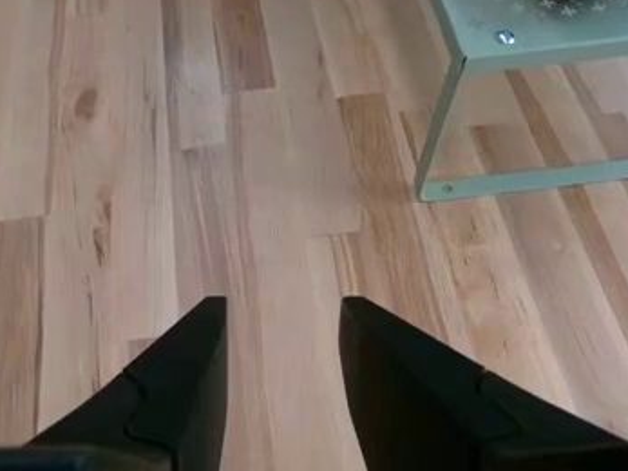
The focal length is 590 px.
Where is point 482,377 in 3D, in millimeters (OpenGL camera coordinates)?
(20, -17, -76)

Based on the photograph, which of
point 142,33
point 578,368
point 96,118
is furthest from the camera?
point 142,33

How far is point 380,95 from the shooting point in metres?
0.459

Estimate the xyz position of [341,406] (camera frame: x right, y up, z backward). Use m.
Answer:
(0.014, -0.098, -0.346)

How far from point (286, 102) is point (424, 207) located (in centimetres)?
13.2

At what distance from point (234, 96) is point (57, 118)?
0.140 meters

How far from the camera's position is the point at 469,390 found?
0.072 m

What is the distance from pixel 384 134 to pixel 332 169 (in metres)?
0.050

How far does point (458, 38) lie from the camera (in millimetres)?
303

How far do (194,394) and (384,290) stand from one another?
320 millimetres

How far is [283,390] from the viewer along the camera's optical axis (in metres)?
0.348

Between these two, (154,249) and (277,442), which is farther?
(154,249)

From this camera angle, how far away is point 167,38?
18.96 inches

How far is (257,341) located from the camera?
1.186ft

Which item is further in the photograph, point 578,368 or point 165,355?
point 578,368

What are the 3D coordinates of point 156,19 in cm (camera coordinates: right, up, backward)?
(-13.7, 18.8, -49.2)

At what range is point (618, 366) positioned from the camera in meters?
0.366

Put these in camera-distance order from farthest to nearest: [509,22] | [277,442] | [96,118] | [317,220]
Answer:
[96,118] > [317,220] > [277,442] > [509,22]

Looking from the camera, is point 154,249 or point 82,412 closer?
point 82,412

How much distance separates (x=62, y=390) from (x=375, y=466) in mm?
302

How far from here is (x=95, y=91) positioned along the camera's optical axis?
0.451 meters

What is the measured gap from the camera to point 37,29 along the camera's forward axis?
19.02 inches

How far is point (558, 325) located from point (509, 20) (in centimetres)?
18.2
